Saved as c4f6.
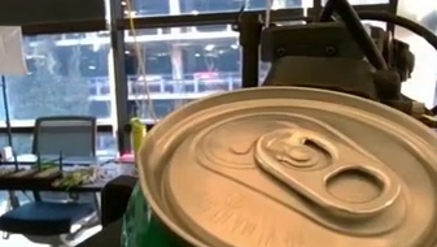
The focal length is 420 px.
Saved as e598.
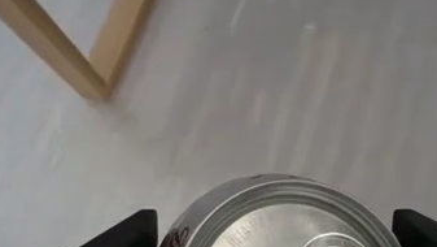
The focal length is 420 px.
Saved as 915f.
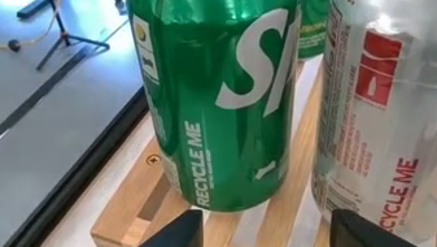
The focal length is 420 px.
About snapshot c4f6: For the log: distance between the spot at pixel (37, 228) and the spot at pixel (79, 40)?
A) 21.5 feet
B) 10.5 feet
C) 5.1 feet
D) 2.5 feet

C

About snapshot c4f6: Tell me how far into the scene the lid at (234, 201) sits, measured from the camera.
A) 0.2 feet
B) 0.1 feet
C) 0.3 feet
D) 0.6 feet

A

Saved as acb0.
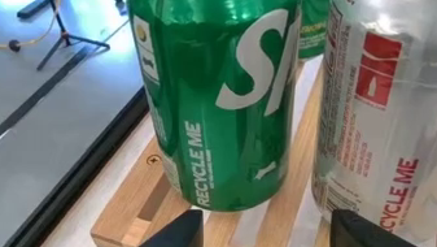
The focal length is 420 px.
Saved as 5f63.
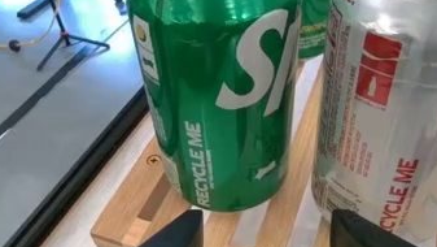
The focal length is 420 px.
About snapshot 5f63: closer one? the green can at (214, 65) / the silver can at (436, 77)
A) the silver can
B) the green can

A

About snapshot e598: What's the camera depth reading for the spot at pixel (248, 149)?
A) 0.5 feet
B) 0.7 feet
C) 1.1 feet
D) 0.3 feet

B

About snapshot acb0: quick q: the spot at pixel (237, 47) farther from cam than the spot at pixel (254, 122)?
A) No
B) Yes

A

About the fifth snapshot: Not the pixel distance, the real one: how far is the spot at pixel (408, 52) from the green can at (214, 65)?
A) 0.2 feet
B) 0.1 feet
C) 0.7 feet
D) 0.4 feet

A

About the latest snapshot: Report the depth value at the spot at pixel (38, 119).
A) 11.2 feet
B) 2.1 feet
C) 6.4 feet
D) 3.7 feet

C

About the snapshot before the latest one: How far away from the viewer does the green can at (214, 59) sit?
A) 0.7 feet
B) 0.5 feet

B

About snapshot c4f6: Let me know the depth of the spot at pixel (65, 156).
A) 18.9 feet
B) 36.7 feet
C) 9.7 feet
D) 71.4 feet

C

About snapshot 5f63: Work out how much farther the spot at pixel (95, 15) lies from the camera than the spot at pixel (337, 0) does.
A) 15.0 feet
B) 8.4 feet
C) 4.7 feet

B

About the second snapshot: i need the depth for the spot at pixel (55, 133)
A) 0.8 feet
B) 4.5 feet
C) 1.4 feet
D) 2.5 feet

A

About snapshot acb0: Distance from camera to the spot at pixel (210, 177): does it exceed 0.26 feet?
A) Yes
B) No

A

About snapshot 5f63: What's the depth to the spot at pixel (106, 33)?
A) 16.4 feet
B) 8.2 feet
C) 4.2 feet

B

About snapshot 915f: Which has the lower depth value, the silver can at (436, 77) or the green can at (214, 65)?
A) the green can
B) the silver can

B

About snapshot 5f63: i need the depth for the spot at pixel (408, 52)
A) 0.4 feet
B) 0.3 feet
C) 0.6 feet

A

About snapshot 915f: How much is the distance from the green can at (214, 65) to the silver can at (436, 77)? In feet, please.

0.2 feet

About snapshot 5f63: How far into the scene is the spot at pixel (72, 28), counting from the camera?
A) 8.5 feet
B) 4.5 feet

A

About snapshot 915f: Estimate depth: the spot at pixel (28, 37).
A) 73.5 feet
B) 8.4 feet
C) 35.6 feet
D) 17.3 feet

B

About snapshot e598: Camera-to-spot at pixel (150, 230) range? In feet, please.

0.3 feet

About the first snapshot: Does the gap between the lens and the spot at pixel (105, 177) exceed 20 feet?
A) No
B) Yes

A

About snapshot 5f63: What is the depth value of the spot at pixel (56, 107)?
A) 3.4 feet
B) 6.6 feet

B

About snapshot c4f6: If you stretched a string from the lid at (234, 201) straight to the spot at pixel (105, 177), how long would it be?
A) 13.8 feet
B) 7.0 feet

B

